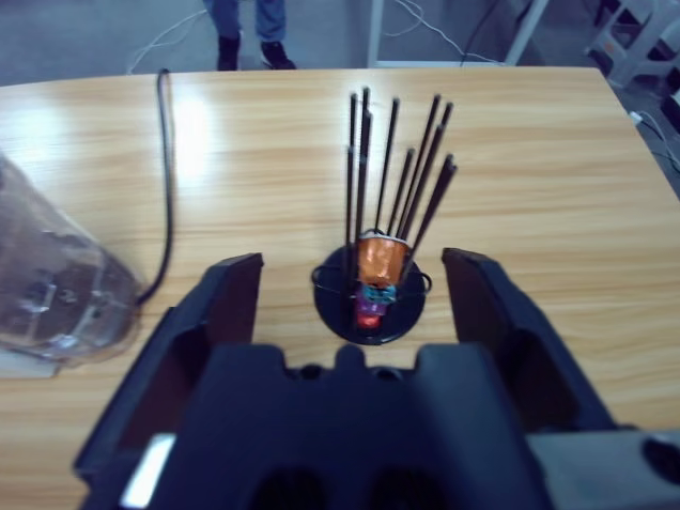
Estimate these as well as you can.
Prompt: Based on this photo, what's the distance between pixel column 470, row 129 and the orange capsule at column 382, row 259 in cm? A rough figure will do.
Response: 32 centimeters.

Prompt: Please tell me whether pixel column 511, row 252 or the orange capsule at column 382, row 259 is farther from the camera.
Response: Pixel column 511, row 252.

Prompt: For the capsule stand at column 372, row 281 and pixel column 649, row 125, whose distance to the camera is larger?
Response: Pixel column 649, row 125.

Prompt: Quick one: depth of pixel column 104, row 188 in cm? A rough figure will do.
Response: 37 centimeters.

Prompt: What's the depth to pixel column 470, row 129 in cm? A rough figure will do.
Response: 42 centimeters.

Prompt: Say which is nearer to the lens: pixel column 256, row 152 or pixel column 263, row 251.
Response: Pixel column 263, row 251.

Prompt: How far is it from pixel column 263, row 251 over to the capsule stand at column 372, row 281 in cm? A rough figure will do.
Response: 17 centimeters.

